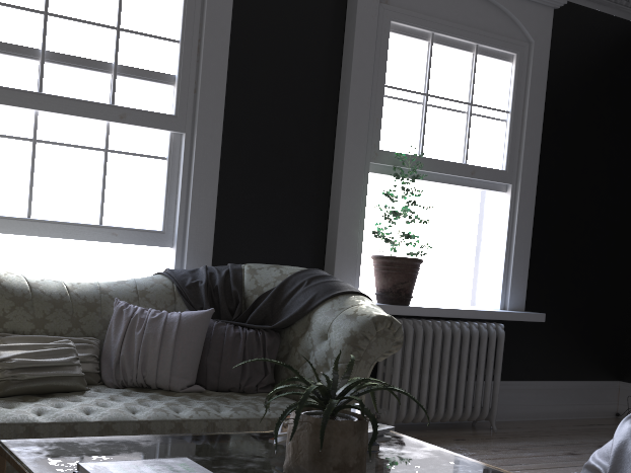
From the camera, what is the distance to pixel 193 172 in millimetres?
5646

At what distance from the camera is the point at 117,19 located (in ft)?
17.8

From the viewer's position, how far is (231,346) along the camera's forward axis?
15.7 ft

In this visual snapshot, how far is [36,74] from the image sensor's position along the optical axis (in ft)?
17.0

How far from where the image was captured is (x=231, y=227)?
234 inches

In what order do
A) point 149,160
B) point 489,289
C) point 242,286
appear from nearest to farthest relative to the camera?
point 242,286
point 149,160
point 489,289

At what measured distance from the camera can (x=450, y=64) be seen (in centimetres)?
677

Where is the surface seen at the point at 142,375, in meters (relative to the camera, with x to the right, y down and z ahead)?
(-0.88, 0.71, 4.53)

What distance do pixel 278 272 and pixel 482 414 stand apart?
243 centimetres

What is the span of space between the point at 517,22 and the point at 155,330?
4.04 meters

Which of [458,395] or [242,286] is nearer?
[242,286]

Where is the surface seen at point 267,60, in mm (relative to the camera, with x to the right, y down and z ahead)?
(-320, -1167, 6060)

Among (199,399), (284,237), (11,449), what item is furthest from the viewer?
(284,237)

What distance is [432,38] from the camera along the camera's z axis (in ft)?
21.9

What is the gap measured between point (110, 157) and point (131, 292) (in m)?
0.97

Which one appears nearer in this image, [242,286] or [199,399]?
[199,399]

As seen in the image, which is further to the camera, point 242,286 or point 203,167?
point 203,167

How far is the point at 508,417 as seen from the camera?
7.26 m

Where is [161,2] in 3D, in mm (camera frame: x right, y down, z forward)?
(-935, -1420, 5574)

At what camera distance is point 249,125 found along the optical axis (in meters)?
6.00

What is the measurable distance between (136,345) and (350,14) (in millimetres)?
2963

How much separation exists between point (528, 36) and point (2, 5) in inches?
157

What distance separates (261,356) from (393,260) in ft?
5.81
